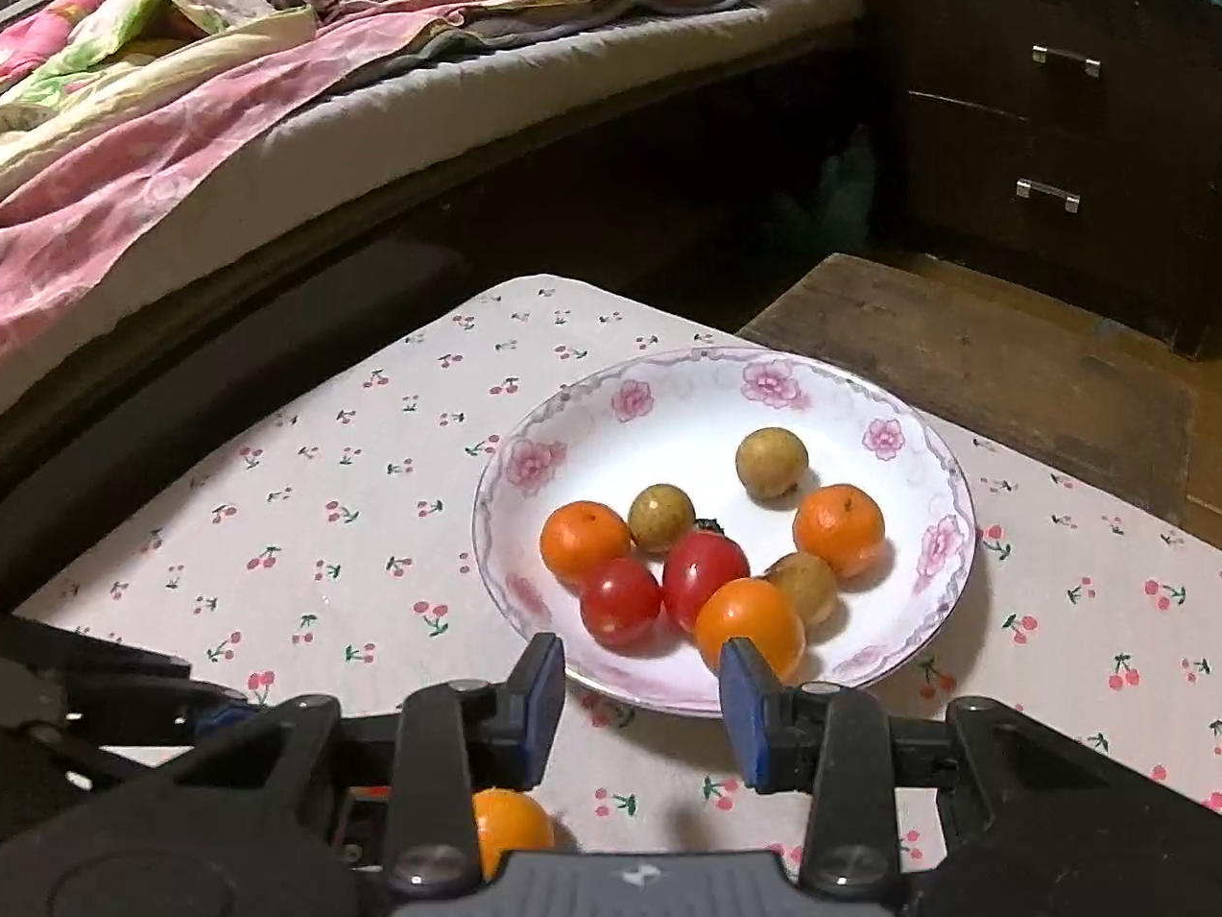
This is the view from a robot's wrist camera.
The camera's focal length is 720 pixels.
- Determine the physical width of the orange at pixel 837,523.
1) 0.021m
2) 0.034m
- 2) 0.034m
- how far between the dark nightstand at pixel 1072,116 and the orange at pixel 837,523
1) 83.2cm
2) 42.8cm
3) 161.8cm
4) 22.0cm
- 1) 83.2cm
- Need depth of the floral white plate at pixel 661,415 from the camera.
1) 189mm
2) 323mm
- 2) 323mm
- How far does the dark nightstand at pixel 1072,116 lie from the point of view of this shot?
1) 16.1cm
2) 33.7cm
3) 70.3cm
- 3) 70.3cm
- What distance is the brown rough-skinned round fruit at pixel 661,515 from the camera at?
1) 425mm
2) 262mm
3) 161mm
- 2) 262mm
